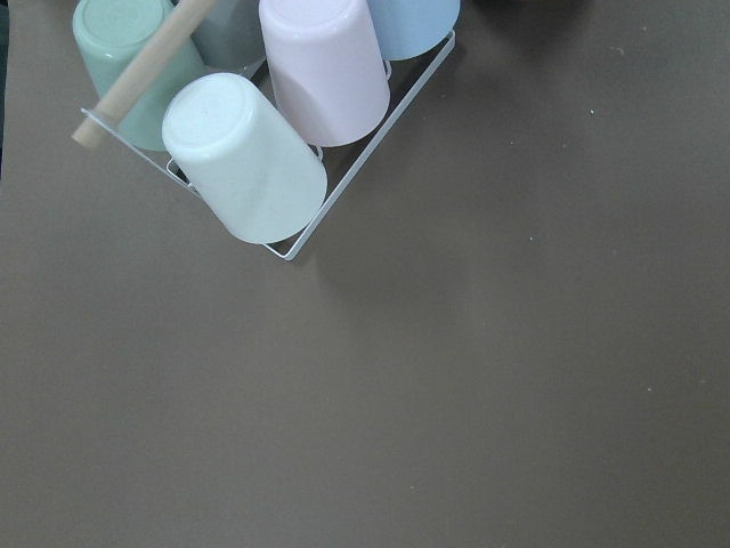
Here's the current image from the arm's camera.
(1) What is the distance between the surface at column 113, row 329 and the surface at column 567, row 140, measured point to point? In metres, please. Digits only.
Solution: 0.39
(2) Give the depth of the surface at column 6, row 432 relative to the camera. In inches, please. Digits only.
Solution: 17
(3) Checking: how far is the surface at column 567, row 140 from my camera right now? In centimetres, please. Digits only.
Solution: 41
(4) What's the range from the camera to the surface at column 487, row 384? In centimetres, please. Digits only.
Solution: 39
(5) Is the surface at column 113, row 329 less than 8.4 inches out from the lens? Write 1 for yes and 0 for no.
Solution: 0
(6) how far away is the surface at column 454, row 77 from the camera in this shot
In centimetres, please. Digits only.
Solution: 43
